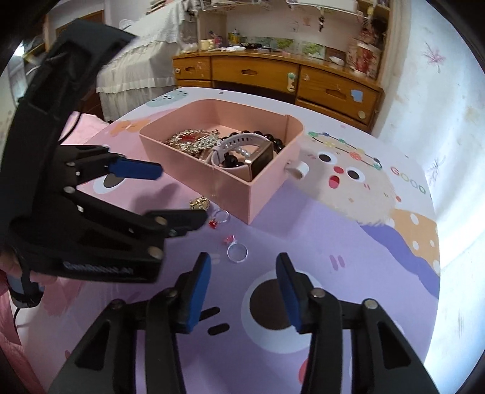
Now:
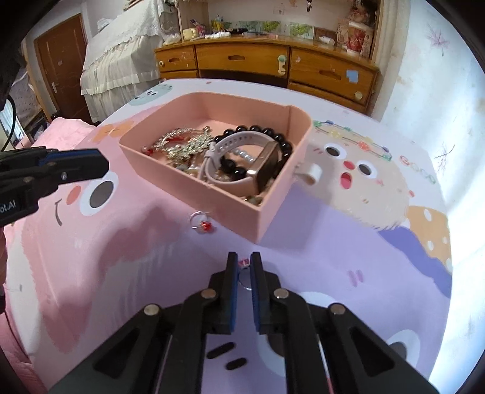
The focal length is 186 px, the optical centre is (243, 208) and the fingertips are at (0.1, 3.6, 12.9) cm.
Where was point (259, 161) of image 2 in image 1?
[255, 154]
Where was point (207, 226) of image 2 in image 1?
[207, 203]
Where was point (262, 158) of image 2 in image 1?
[258, 152]
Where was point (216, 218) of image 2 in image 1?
[215, 200]
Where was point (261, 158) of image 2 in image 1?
[256, 152]
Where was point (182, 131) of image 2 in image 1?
[194, 132]
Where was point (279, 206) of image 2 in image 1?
[271, 195]
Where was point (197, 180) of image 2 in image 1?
[203, 163]
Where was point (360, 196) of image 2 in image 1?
[347, 196]
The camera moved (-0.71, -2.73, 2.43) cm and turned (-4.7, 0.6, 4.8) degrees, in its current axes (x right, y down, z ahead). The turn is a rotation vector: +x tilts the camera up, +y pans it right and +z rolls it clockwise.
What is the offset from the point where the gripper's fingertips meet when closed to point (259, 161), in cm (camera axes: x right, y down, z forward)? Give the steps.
In image 1: (255, 154)
Lens distortion: small
Corrected for the turn = (255, 154) rotated by (4.7, -0.6, -4.8) degrees = (248, 136)
Parallax in y = 136 - 161 = -25 px
Pixels from centre = 136 - 208 = -72 px
Depth = (focal length * move down - pixels from centre * move ahead) / parallax = (186 * (-2.73) - (-72) * 2.43) / (-25) = (-507.78 - (-174.96)) / (-25) = -332.82 / (-25) = 13.3 cm
Right of the camera ≈ 1.2 cm
Down from the camera ≈ -3.5 cm
Offset = (right, down, depth) - fingertips = (1.2, -3.5, 13.3) - (0.1, 3.6, 12.9) = (1.1, -7.1, 0.4) cm
Between the fingers? no
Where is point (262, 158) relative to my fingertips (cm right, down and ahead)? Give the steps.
In image 1: (258, 152)
Lens distortion: small
Corrected for the turn = (258, 152) rotated by (4.7, -0.6, -4.8) degrees = (251, 134)
Parallax in y = 134 - 158 = -24 px
Pixels from centre = 134 - 208 = -74 px
Depth = (focal length * move down - pixels from centre * move ahead) / parallax = (186 * (-2.73) - (-74) * 2.43) / (-24) = (-507.78 - (-179.82)) / (-24) = -327.96 / (-24) = 13.7 cm
Right of the camera ≈ 1.5 cm
Down from the camera ≈ -3.8 cm
Offset = (right, down, depth) - fingertips = (1.5, -3.8, 13.7) - (0.1, 3.6, 12.9) = (1.4, -7.4, 0.8) cm
Between the fingers? no
